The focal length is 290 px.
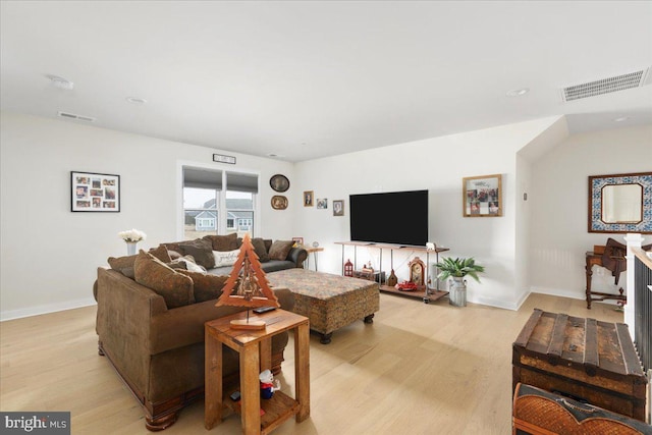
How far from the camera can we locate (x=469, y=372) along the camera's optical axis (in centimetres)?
236

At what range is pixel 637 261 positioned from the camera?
2129mm

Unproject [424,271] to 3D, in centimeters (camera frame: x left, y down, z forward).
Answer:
(-160, 88, 467)

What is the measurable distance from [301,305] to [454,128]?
3279 millimetres

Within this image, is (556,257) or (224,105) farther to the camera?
(556,257)

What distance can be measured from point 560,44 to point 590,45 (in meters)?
0.22

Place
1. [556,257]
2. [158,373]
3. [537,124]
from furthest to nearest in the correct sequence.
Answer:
[556,257]
[537,124]
[158,373]

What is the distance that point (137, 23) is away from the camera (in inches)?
74.6

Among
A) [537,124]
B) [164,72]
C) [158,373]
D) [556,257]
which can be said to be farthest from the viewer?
[556,257]

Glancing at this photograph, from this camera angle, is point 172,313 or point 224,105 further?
point 224,105

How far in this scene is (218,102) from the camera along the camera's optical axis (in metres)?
3.21

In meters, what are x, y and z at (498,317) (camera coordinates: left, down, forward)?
(-2.20, 1.27, 3.65)

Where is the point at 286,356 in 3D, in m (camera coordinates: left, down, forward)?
(0.37, 1.29, 2.67)

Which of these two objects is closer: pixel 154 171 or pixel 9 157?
pixel 9 157

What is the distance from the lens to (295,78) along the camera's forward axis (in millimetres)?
2666

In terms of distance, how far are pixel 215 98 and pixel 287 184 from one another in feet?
12.2

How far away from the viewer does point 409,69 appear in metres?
2.49

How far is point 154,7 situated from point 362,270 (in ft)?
14.7

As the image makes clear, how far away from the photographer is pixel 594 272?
4324mm

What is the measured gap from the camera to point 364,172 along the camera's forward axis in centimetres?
563

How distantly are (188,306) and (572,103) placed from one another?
4.24m

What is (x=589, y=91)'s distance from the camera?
285 cm

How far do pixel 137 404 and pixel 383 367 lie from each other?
184 centimetres
